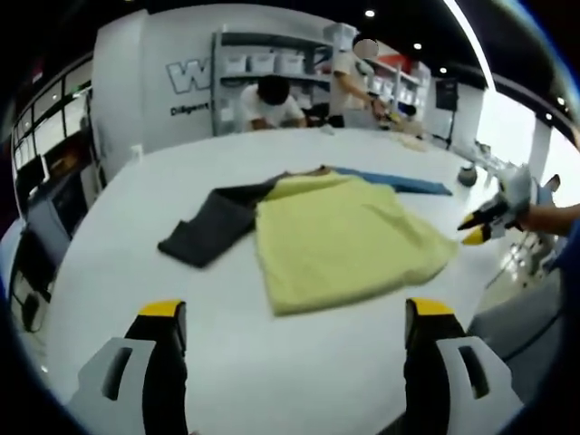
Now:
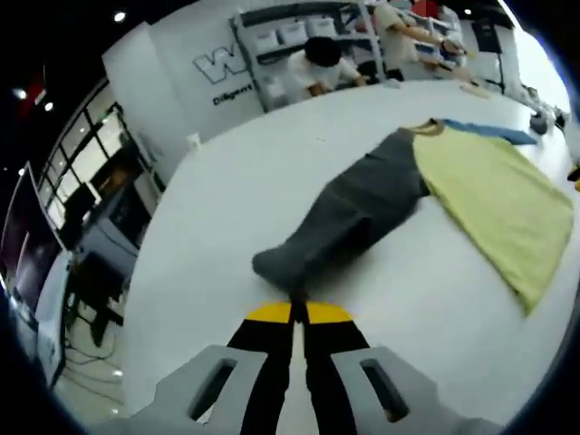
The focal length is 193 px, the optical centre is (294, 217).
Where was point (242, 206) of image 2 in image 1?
[151, 217]
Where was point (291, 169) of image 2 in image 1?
[194, 194]
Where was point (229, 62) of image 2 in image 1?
[197, 76]
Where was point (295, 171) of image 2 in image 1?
[196, 197]
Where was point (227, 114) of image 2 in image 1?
[178, 127]
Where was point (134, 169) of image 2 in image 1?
[84, 158]
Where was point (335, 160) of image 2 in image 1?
hidden
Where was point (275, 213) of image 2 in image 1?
[169, 226]
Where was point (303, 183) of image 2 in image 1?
[196, 207]
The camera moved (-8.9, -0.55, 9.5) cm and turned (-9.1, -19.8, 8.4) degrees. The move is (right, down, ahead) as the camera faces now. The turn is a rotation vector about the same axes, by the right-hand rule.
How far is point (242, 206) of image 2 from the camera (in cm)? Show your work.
In image 1: (151, 217)
Lens distortion: too large to triangulate
Depth ≈ 31.7 cm
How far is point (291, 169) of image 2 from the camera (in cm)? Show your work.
In image 1: (194, 194)
Lens distortion: too large to triangulate
Depth ≈ 35.6 cm
